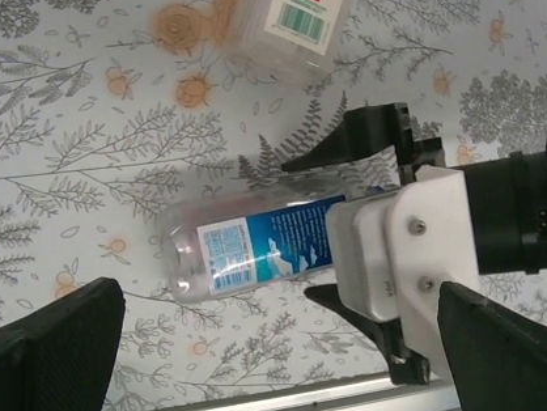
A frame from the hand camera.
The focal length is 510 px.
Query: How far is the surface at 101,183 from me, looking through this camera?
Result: 0.315 m
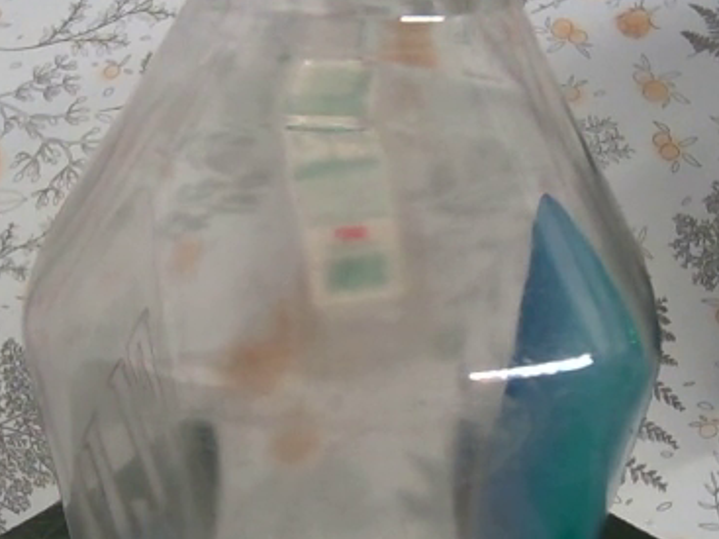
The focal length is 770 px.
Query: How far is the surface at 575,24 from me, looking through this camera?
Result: 0.437 m
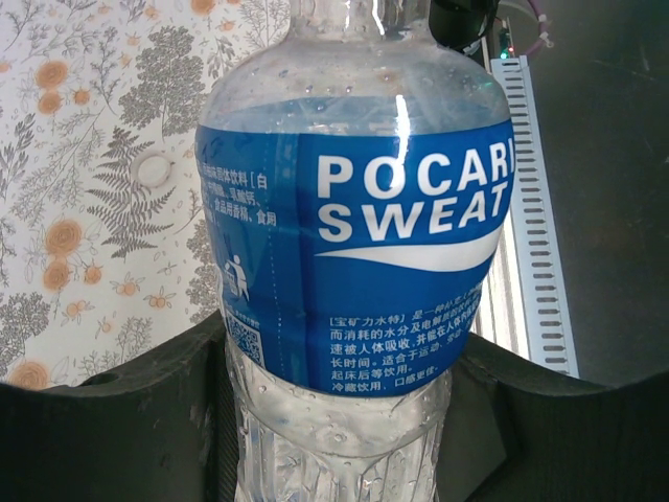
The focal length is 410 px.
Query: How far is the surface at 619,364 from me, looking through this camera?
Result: 0.361 m
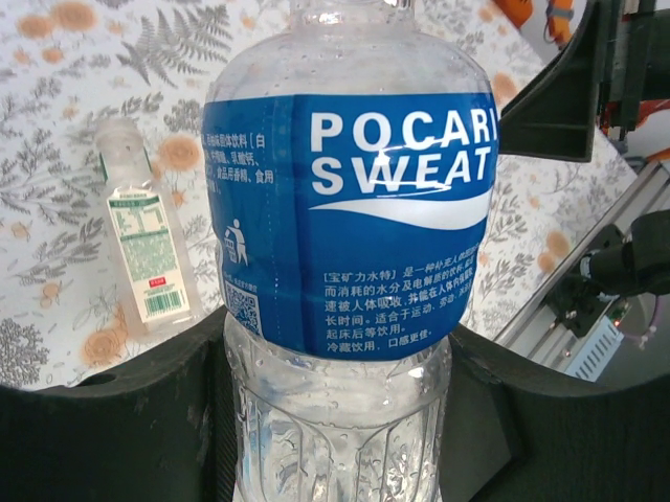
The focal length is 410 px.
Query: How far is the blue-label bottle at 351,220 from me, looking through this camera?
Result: 0.069 m
